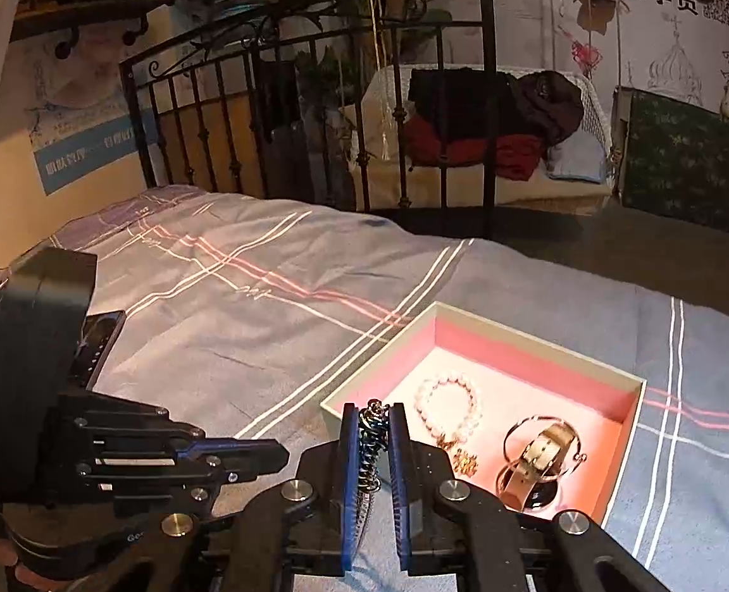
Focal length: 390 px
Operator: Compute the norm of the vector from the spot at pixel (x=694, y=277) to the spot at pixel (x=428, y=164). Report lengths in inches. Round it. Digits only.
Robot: 52
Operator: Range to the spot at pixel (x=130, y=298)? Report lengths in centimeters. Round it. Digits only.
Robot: 51
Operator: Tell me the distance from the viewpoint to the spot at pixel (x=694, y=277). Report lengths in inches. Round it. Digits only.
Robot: 51
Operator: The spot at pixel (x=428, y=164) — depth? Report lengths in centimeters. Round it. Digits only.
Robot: 146
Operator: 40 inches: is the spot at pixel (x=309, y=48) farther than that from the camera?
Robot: yes
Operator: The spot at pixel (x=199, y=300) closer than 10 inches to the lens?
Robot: no
